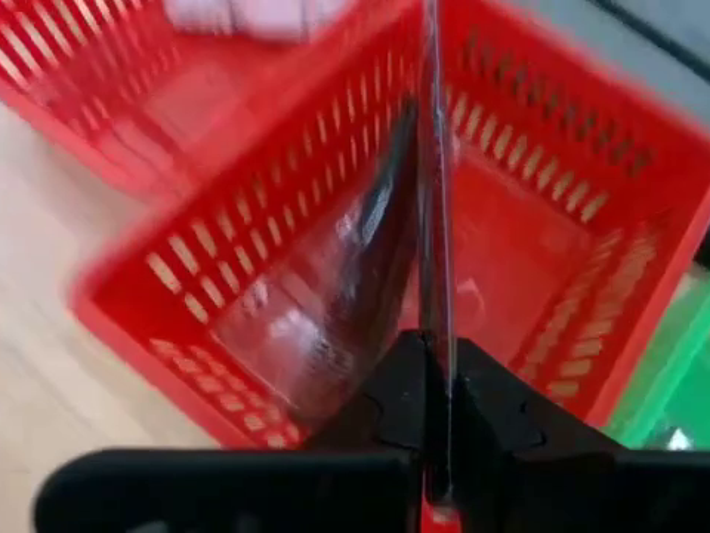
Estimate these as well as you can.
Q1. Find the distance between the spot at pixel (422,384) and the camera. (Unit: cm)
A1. 7.7 centimetres

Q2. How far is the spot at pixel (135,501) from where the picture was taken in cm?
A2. 3.7 centimetres

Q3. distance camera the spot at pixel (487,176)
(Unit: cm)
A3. 19.1 centimetres

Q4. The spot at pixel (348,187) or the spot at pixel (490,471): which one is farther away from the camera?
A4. the spot at pixel (348,187)

